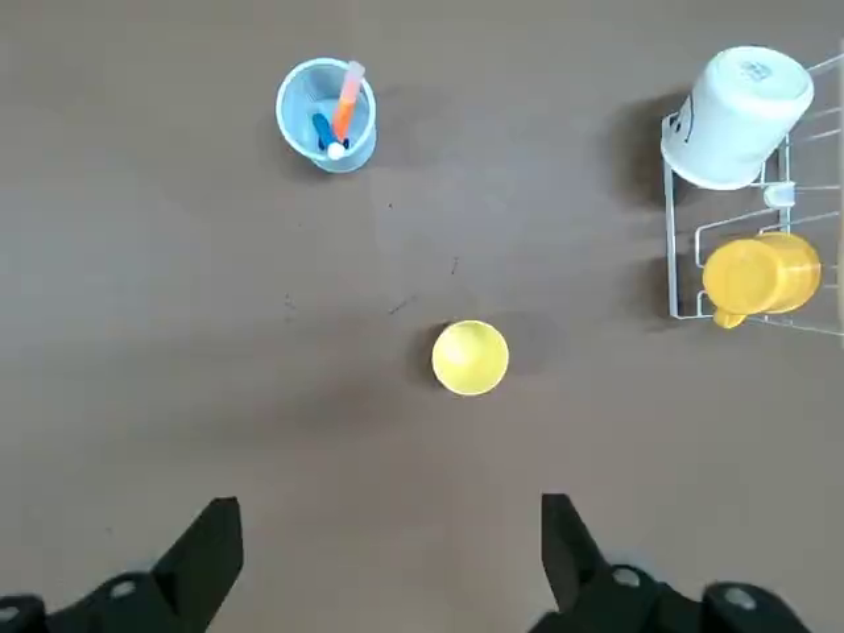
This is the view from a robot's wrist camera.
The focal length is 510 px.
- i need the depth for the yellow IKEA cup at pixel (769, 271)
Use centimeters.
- 42.2 cm
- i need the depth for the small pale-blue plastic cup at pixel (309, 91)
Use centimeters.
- 49.1 cm
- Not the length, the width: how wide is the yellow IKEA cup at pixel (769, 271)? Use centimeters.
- 6.4 cm
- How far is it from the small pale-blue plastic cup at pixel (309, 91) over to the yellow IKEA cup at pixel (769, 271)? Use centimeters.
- 44.3 cm
